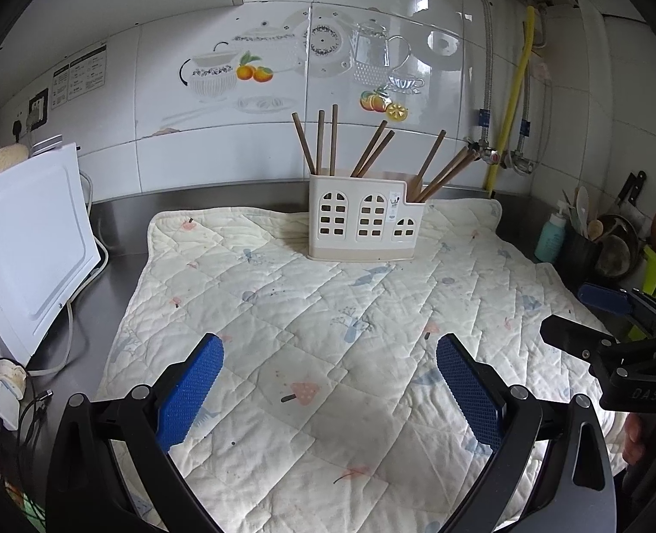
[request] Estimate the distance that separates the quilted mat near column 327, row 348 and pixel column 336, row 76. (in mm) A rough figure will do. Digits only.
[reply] 440
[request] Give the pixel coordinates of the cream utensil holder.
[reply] column 364, row 217
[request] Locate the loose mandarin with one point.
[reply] Not visible.
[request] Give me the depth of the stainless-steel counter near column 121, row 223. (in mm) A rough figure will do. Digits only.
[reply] 421
